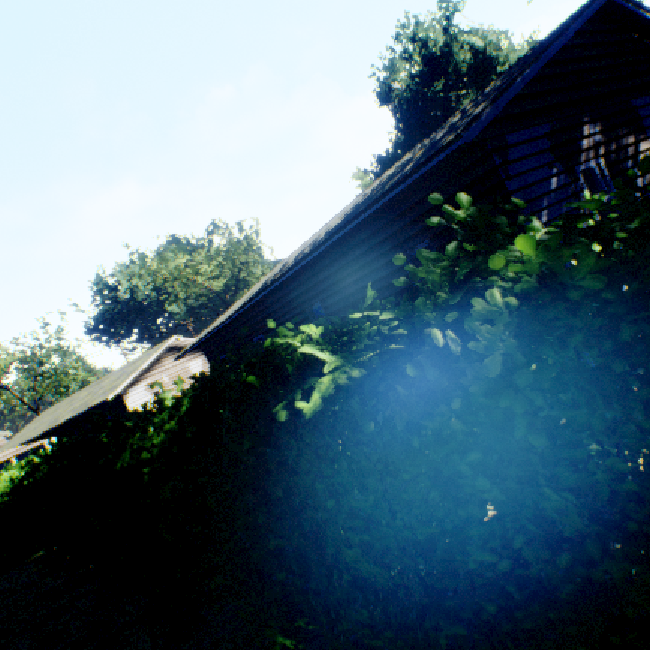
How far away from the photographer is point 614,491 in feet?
7.01

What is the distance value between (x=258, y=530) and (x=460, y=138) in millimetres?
5379

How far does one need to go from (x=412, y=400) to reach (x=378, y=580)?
1.43 metres

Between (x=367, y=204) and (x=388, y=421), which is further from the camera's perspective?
(x=367, y=204)

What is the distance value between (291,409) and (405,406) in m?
1.00

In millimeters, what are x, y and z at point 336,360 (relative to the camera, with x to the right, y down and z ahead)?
(74, 195, 2661)

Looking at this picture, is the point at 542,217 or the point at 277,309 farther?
the point at 277,309

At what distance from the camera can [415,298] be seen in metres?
2.63

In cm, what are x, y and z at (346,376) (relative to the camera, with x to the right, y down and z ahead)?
(13, 27, 254)

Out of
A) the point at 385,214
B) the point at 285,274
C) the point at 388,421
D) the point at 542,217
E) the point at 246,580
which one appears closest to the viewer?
the point at 388,421

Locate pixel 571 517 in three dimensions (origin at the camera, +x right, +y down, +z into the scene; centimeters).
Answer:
(106, 83, 196)

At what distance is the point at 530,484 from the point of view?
2182mm

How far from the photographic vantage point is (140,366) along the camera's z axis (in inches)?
1363

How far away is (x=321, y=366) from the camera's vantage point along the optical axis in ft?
10.8

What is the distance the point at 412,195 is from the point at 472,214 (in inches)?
290

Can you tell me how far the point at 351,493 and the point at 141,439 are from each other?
9.02 ft

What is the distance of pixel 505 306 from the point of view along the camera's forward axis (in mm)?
1771

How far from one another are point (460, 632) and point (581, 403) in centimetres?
173

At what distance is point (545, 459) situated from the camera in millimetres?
2059

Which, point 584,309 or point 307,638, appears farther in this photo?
point 307,638

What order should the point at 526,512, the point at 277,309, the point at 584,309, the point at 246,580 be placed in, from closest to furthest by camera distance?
the point at 584,309
the point at 526,512
the point at 246,580
the point at 277,309

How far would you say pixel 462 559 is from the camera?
2.44m

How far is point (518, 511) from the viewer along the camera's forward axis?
2.27 metres
